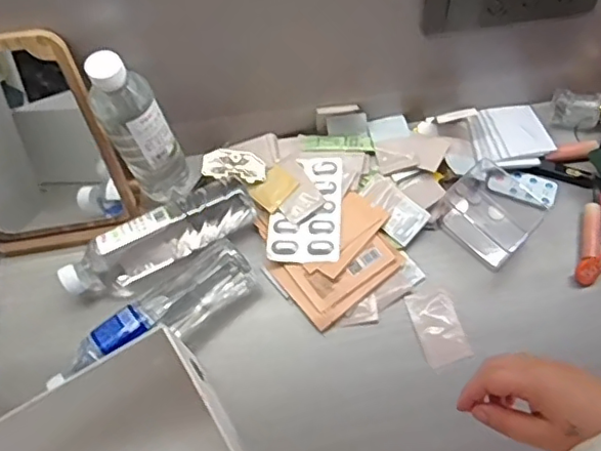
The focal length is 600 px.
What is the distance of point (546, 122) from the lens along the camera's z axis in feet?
2.501

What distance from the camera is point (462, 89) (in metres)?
0.760

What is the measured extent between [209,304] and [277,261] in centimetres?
8.7

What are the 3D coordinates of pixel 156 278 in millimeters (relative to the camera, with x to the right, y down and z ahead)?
(-161, 60, 711)

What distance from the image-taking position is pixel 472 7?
0.599 m

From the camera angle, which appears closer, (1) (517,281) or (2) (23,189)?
(1) (517,281)

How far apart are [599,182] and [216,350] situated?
48.9 cm

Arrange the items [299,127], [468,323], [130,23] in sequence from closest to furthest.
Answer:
[130,23] → [468,323] → [299,127]

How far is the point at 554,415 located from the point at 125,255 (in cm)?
49.5

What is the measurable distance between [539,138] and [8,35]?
585mm

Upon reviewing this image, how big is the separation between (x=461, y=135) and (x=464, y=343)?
270 millimetres

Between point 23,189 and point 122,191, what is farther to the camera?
point 23,189

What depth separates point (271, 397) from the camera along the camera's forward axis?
25.02 inches

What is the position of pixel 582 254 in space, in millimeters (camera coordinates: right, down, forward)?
(335, 35, 672)

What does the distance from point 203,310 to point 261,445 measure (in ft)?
0.515

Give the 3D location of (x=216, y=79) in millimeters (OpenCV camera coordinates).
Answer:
(-92, -165, 692)

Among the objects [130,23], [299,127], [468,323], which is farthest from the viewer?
[299,127]

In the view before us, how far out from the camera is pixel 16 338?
694 mm

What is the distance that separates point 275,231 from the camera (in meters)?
0.702

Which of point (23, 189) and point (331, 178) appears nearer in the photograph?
point (331, 178)

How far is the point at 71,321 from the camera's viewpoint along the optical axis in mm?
703

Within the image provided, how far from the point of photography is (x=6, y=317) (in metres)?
0.705

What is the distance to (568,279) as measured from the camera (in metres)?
0.665
